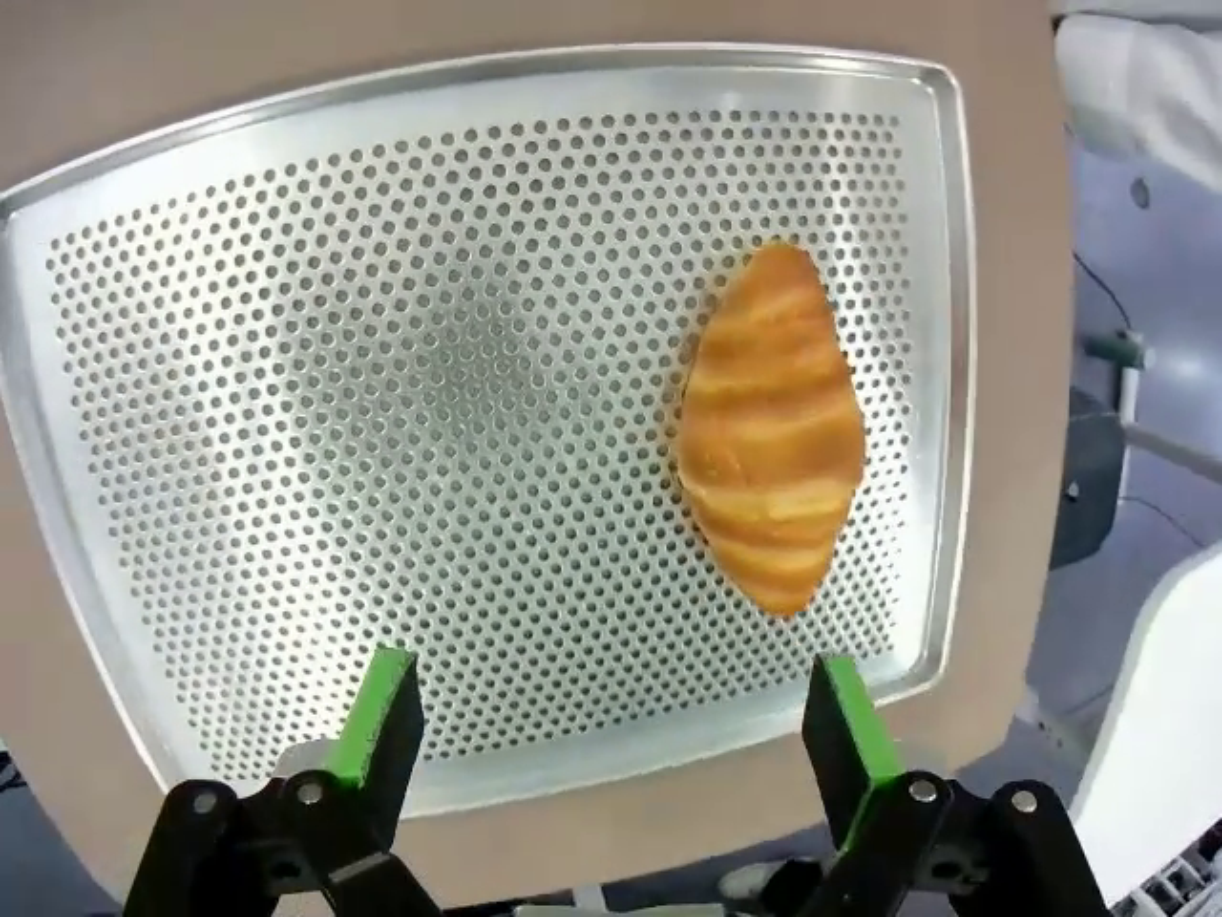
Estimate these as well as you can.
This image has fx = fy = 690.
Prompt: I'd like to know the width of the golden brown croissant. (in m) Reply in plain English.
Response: About 0.066 m.

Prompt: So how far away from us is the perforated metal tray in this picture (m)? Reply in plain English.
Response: Roughly 0.234 m from the viewpoint.

